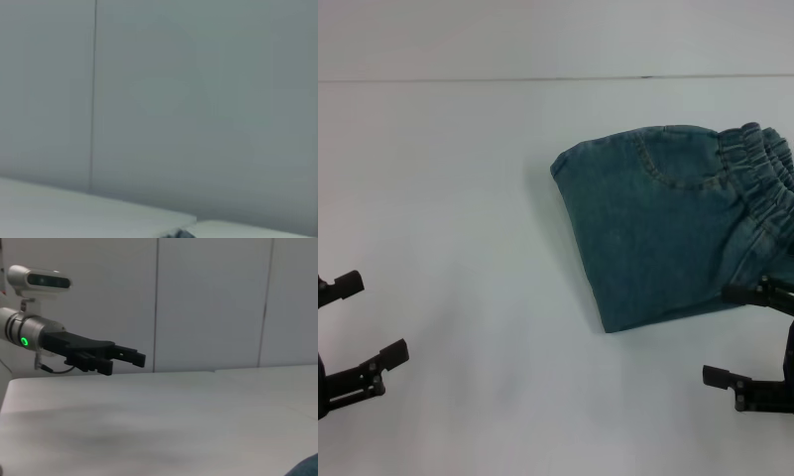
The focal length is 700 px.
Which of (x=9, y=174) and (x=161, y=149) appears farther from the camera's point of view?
(x=9, y=174)

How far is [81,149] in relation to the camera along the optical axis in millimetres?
1200

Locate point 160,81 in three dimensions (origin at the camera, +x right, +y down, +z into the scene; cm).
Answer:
(0.2, -6.0, 112.2)

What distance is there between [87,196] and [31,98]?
0.714ft

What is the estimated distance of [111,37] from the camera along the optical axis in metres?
1.163

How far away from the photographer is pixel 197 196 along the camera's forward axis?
3.607 ft

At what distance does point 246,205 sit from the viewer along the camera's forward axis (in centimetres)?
105.9

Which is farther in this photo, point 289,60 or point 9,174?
point 9,174

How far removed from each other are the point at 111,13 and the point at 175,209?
0.338m

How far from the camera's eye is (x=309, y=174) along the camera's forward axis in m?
1.013

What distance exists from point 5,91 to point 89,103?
0.616ft

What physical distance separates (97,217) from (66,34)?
0.359 meters

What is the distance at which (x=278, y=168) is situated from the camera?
1.034m

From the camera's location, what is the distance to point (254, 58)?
1.044m

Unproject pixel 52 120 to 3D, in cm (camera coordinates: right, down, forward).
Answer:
(-18.7, 0.3, 122.7)

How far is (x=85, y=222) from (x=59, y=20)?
39.9 cm

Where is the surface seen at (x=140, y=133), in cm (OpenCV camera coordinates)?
(-3.0, 2.4, 114.4)

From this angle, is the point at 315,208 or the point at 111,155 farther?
the point at 111,155

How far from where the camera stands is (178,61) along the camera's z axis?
3.624ft

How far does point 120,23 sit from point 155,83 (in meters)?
0.119

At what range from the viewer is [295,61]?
3.333 ft
